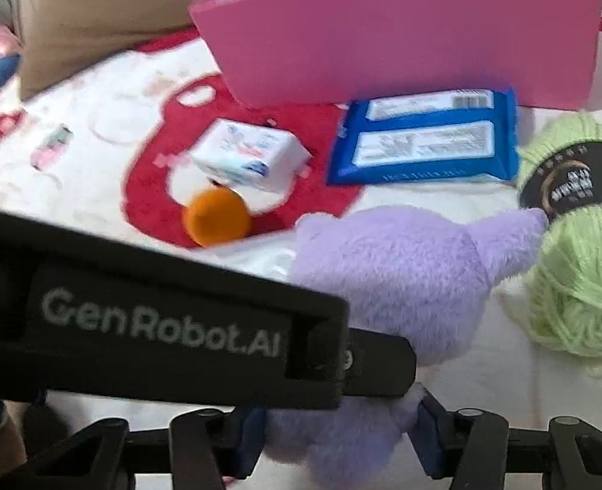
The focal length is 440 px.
- nearest pick (the spot at pixel (356, 254), the open pink box @ (410, 29)): spot at pixel (356, 254)
- range to the spot at pixel (503, 312) (cm): 19.8
- the spot at pixel (326, 164) distance from viewpoint (cm): 29.5
- distance from camera to the spot at pixel (252, 28) (cm): 29.2
- Euclidean the open pink box @ (410, 29)–the spot at pixel (356, 254) (cm): 21.1
- depth reading for the spot at pixel (477, 375) (cm): 18.4
- lens-to-spot at pixel (329, 24) distance (cm): 27.5
